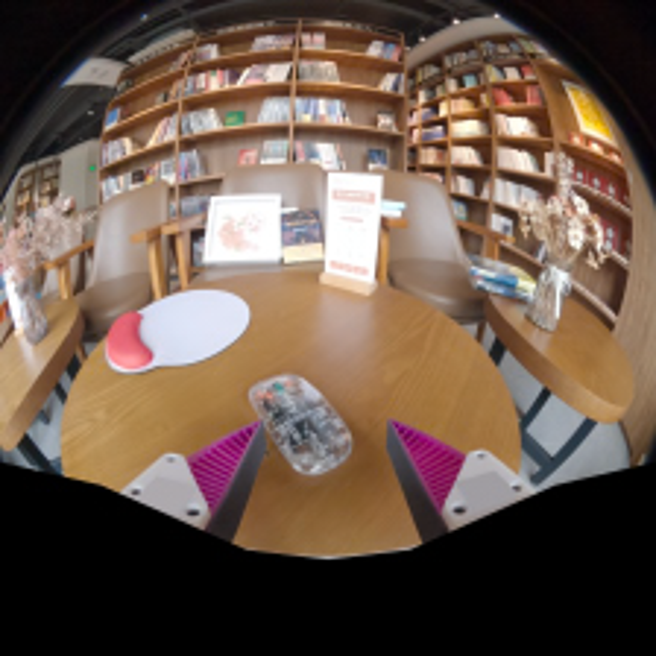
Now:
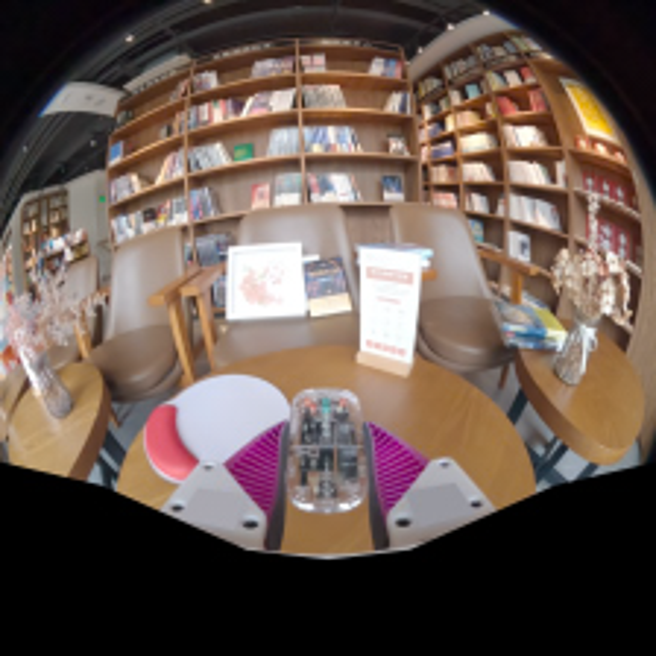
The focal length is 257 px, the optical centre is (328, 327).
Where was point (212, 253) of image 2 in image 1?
[195, 211]
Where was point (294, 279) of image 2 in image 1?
[271, 228]
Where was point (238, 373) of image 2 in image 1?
[206, 289]
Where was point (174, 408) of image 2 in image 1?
[139, 316]
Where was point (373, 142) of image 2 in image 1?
[363, 116]
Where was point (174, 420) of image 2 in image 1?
[138, 325]
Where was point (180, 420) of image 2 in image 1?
[144, 325]
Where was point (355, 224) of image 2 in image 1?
hidden
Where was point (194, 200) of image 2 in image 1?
[183, 162]
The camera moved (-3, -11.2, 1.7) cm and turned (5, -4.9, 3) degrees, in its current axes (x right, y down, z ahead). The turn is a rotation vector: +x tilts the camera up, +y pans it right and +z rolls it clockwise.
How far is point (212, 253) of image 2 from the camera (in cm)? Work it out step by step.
In image 1: (195, 211)
Lens distortion: too large to triangulate
Depth ≈ 179.9 cm
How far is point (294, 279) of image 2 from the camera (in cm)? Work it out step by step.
In image 1: (271, 228)
Lens distortion: too large to triangulate
Depth ≈ 95.0 cm
